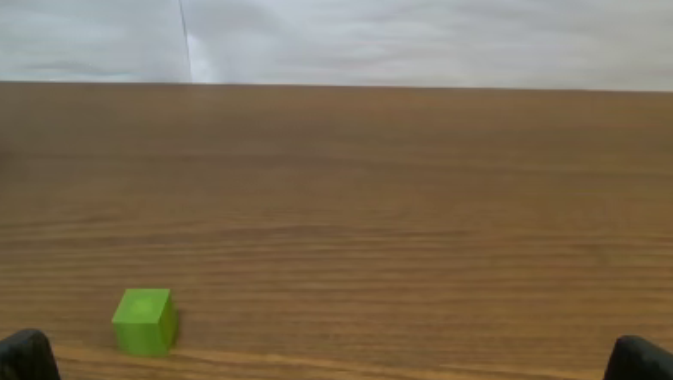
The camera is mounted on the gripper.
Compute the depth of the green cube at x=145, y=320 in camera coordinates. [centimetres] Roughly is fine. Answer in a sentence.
From the viewpoint of this photo, the green cube at x=145, y=320 is 30 cm away.
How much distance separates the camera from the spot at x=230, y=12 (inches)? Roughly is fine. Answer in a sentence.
In this image, the depth of the spot at x=230, y=12 is roughly 24 in.
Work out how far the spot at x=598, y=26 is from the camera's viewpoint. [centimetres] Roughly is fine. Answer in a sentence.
Relative to the camera, the spot at x=598, y=26 sits at a depth of 58 cm.
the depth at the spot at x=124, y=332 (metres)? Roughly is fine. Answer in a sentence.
Measured from the camera, the spot at x=124, y=332 is 0.31 m away.
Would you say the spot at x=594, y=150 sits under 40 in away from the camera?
yes
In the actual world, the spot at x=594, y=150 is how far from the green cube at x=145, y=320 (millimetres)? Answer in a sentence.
The segment joining the spot at x=594, y=150 and the green cube at x=145, y=320 has a length of 400 mm.
